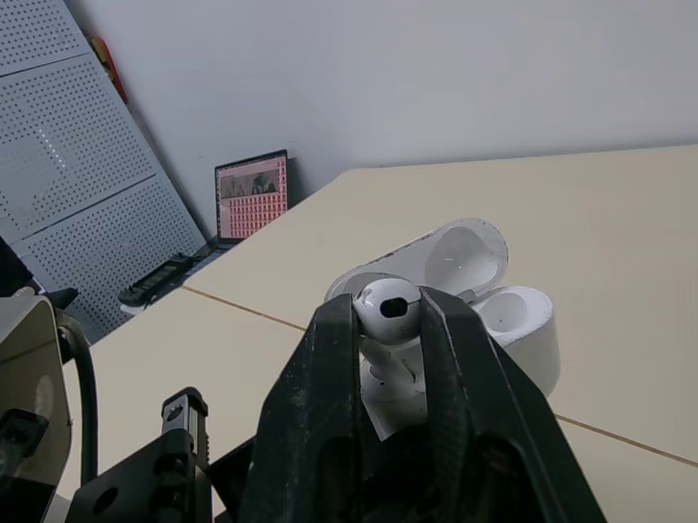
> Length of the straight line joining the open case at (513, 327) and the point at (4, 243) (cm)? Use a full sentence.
Going straight from the open case at (513, 327) to the point at (4, 243) covers 132.1 cm.
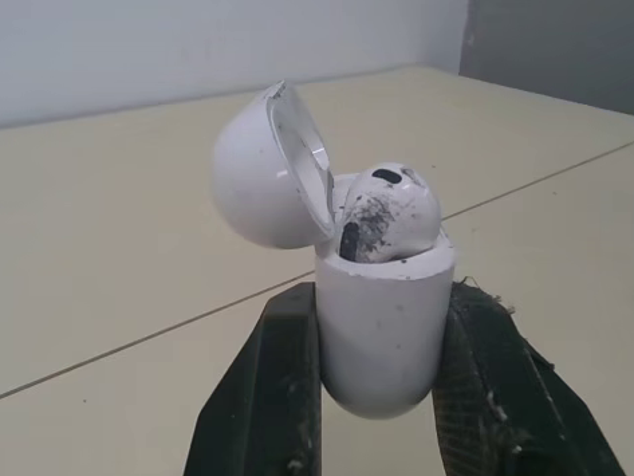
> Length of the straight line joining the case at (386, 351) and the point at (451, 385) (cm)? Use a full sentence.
Going straight from the case at (386, 351) to the point at (451, 385) covers 1.1 cm.
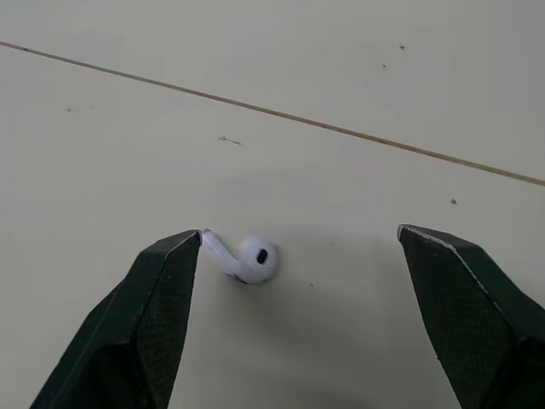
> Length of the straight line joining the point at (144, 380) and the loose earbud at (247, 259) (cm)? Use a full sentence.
Going straight from the point at (144, 380) to the loose earbud at (247, 259) covers 7.0 cm.
